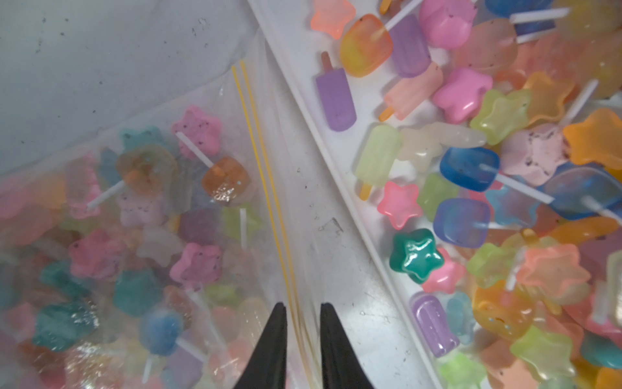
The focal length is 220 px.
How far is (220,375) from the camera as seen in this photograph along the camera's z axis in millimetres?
114

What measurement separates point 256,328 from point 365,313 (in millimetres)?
60

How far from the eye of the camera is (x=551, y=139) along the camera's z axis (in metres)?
0.09

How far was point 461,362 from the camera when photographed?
0.359 ft

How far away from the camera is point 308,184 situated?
116 millimetres

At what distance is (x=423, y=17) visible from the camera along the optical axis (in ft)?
0.31

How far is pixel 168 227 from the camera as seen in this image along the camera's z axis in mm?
108

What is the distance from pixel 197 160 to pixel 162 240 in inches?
1.59

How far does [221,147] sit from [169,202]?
0.04 m

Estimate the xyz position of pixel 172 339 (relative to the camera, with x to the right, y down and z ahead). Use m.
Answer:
(-0.067, 0.069, 0.109)

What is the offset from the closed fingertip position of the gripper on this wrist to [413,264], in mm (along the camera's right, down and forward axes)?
(48, -20, 3)

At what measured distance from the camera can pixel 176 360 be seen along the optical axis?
0.11 meters

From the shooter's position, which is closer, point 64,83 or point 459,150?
point 459,150

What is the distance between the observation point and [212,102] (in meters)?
0.12

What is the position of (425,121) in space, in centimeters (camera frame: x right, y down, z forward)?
(5.8, -3.2, 10.6)

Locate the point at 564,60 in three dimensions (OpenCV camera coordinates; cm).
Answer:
(10.3, -4.9, 8.7)

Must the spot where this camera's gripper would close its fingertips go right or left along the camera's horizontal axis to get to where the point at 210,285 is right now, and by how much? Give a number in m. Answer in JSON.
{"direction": "left", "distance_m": 0.049}

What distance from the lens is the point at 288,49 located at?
10.9 centimetres

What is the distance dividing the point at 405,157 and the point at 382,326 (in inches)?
3.38

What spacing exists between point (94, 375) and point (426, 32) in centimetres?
22.5

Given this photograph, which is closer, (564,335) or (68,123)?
(564,335)

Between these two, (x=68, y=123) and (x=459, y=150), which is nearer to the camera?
(x=459, y=150)

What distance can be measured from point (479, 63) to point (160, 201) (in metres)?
0.16

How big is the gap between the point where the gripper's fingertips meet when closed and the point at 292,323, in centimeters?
3.0

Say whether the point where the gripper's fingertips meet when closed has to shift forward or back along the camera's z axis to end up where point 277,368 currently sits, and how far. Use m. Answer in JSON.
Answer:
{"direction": "back", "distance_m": 0.031}
